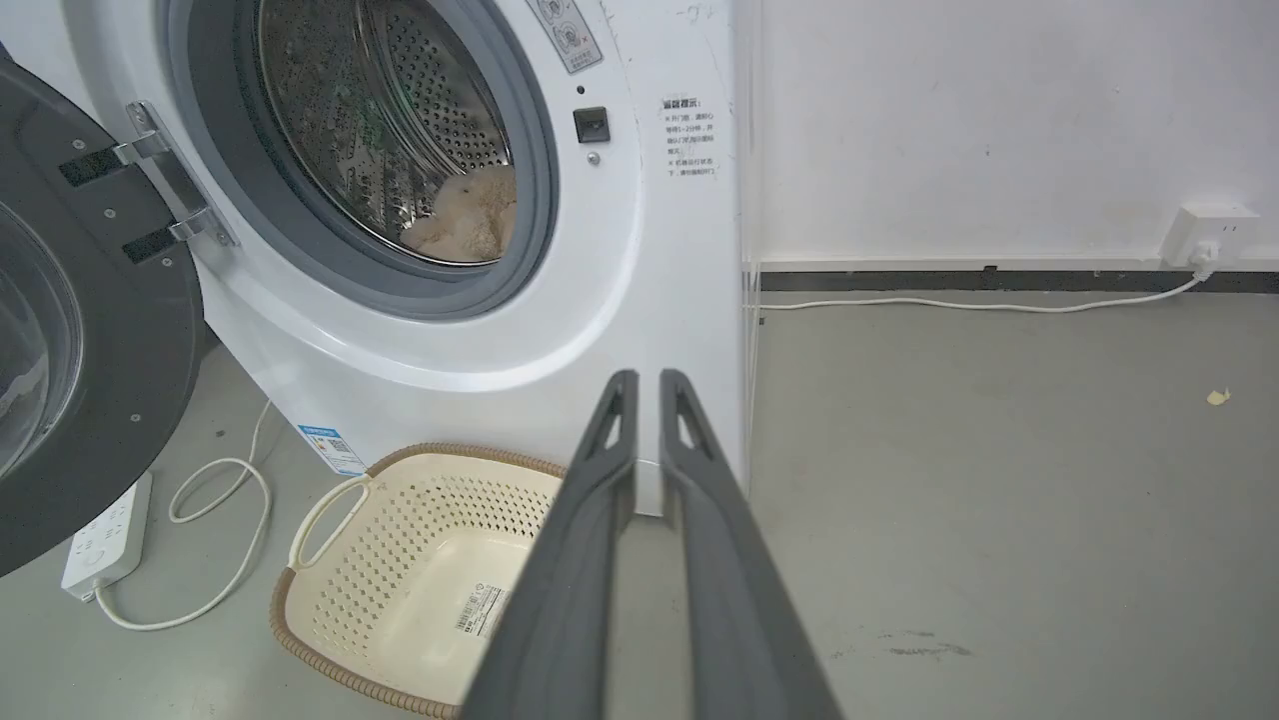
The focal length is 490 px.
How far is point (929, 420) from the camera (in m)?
0.682
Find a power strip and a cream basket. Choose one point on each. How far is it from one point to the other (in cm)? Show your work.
Power strip: pixel (104, 558), depth ~ 66.4 cm
Cream basket: pixel (388, 606), depth ~ 58.0 cm
Gap across the image ~ 46.9 cm
Depth gap = 66.4 - 58.0 = 8.4 cm
Straight-line distance = sqrt(gap across the image**2 + depth gap**2) = sqrt(46.9**2 + 8.4**2) = 47.6 cm
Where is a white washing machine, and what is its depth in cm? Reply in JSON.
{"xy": [300, 113], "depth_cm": 48.4}
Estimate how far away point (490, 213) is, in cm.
61.0
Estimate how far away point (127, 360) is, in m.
0.433
